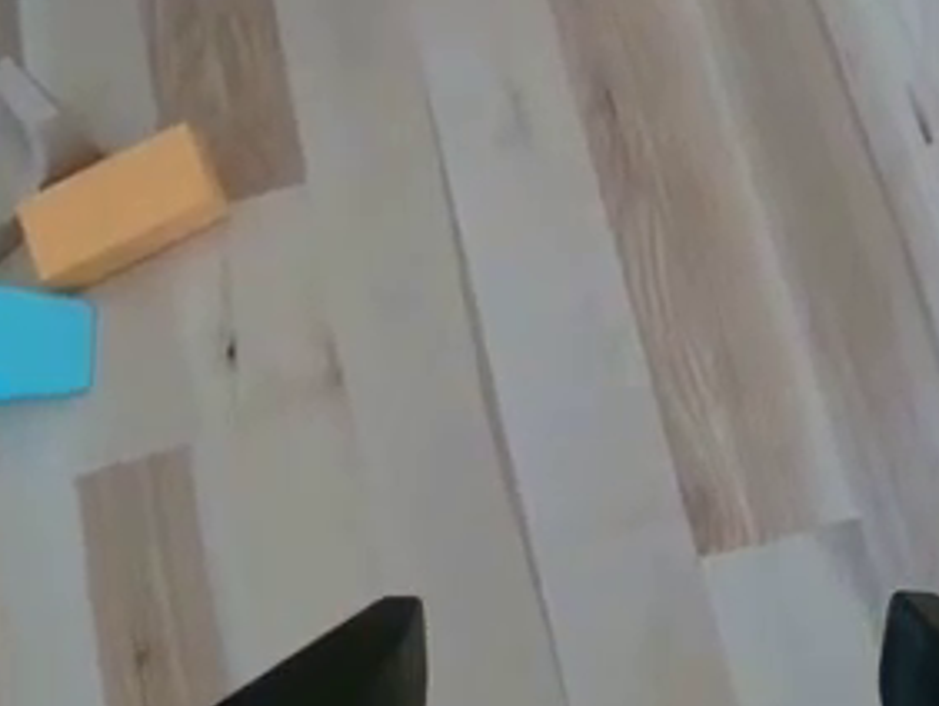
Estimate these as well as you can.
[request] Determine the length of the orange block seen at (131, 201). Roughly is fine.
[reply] That's around 62 millimeters.
